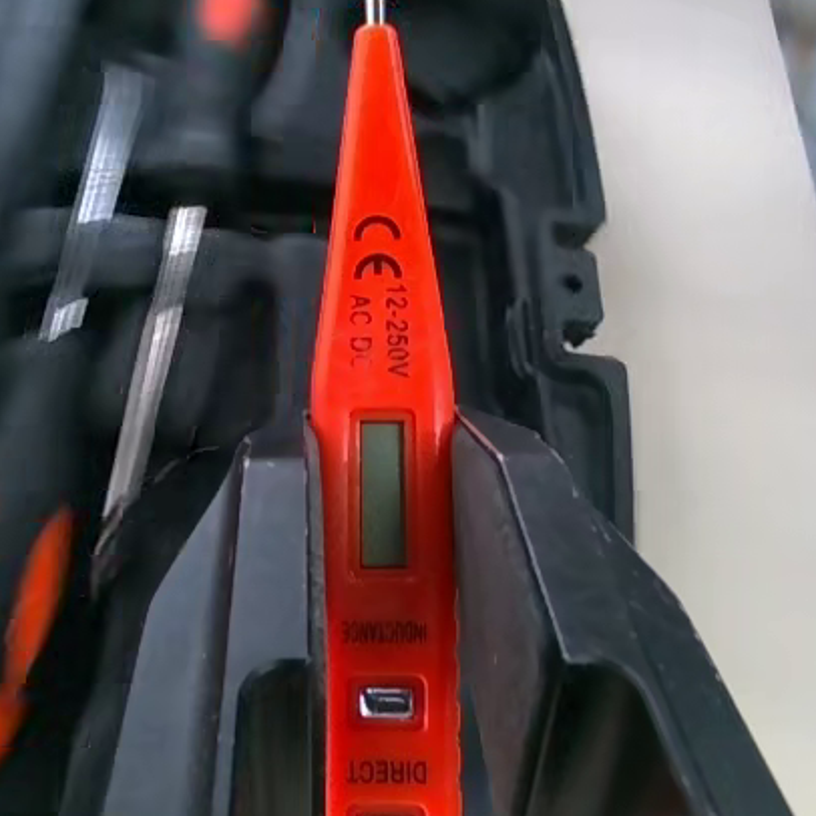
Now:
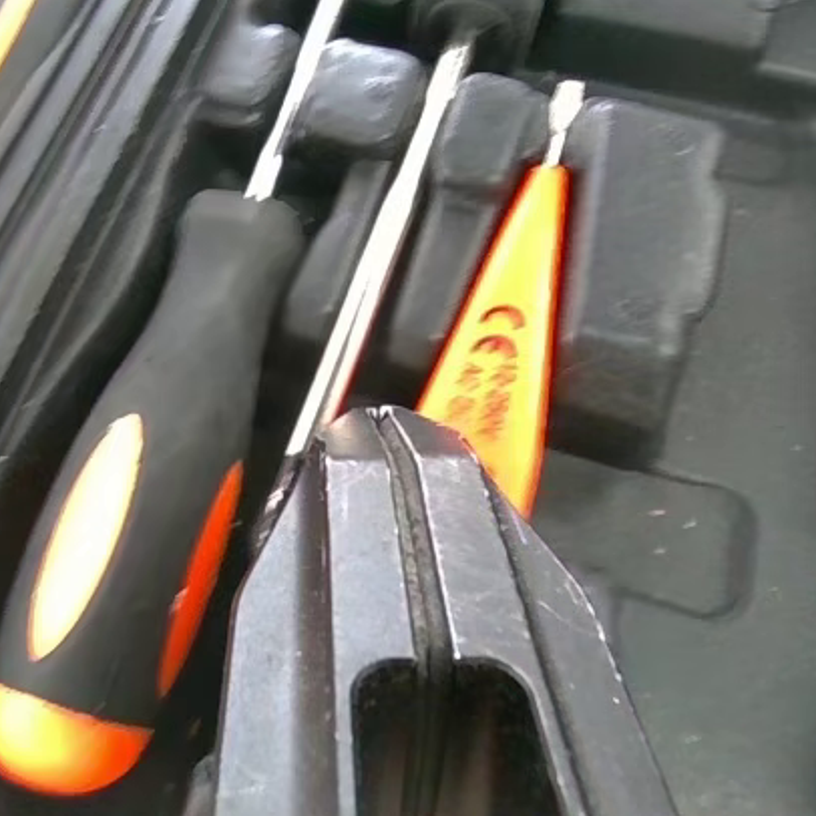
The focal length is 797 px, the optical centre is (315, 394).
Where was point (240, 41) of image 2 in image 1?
[21, 223]
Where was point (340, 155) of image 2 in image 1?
[110, 297]
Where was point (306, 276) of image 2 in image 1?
[98, 386]
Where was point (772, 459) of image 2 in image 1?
hidden
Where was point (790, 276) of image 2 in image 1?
hidden
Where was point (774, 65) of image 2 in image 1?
hidden
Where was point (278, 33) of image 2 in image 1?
[54, 212]
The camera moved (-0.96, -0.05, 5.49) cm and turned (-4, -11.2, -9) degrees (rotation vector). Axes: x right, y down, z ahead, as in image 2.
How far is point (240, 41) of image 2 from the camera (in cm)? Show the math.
Match in image 1: (21, 223)
Lens distortion: small
Without the rotation = (21, 223) rotated by (4, 11.2, 9) degrees = (217, 142)
Disparity in y = 142 - 41 = 101 px
Pixels from centre = 142 - 394 = -252 px
Depth = (focal length * move down - pixels from centre * move ahead) / disparity = (797 * (-0.05) - (-252) * 5.49) / 101 = (-39.85 - (-1383.48)) / 101 = 1343.63 / 101 = 13.3 cm
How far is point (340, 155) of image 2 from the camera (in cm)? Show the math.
Match in image 1: (110, 297)
Lens distortion: small
Without the rotation = (110, 297) rotated by (4, 11.2, 9) degrees = (290, 225)
Disparity in y = 225 - 155 = 70 px
Pixels from centre = 225 - 394 = -169 px
Depth = (focal length * move down - pixels from centre * move ahead) / disparity = (797 * (-0.05) - (-169) * 5.49) / 70 = (-39.85 - (-927.81)) / 70 = 887.96 / 70 = 12.7 cm
